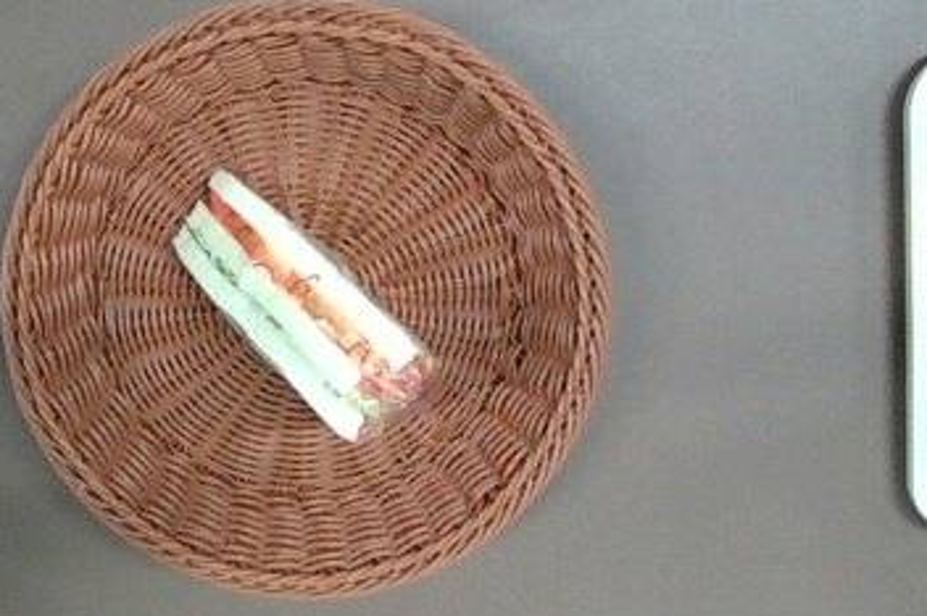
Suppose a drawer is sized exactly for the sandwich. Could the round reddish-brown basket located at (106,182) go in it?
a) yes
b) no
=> b)
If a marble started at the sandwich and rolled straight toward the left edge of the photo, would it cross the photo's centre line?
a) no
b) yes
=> a)
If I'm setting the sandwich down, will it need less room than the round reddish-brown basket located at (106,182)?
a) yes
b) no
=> a)
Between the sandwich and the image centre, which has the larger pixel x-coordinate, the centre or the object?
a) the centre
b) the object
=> a)
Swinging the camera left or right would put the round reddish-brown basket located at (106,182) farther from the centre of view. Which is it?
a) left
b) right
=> b)
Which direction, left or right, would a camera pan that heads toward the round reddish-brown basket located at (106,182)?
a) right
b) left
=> b)
